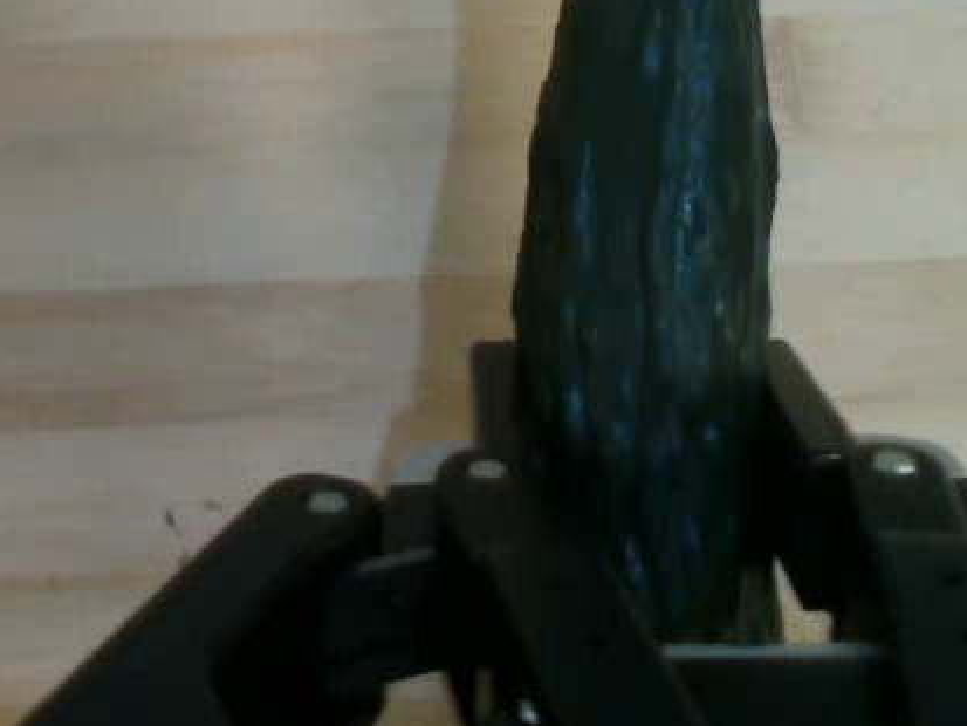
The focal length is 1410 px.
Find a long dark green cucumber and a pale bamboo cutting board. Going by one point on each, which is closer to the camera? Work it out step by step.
Long dark green cucumber: at (654, 202), depth ≈ 15.9 cm
Pale bamboo cutting board: at (136, 83), depth ≈ 26.8 cm
Comparison: 15.9 < 26.8
Closer: long dark green cucumber
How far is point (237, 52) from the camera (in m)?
0.27
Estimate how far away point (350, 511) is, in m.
0.13
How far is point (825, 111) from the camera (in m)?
0.27
